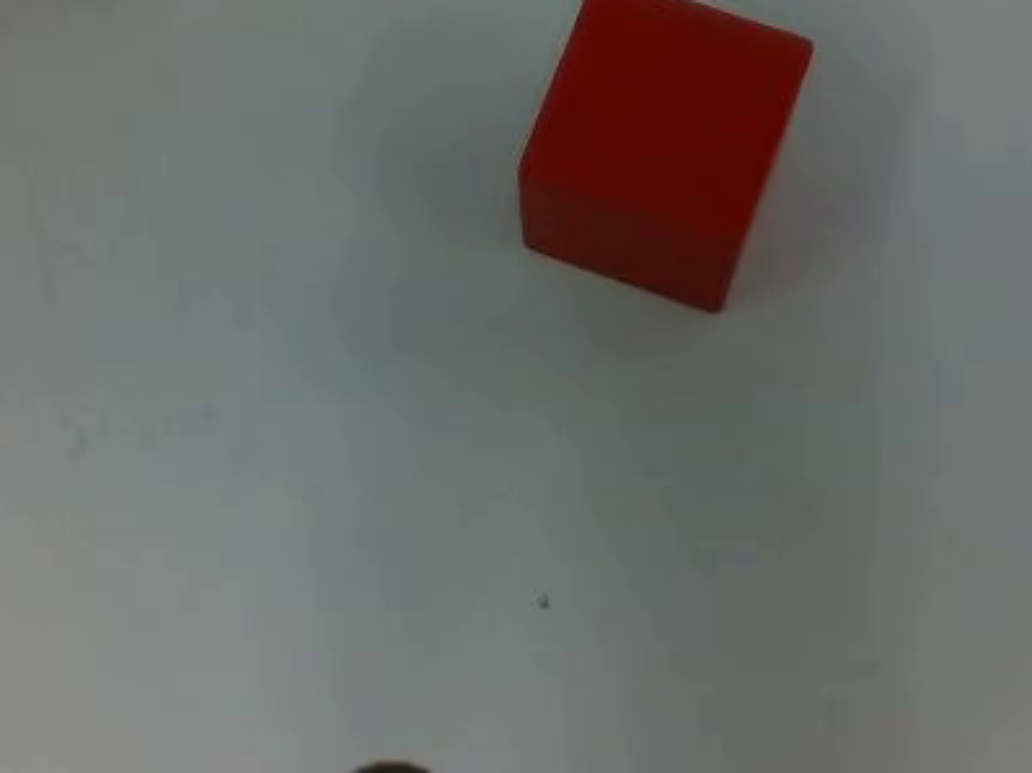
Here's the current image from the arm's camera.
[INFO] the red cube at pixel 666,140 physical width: 49 millimeters
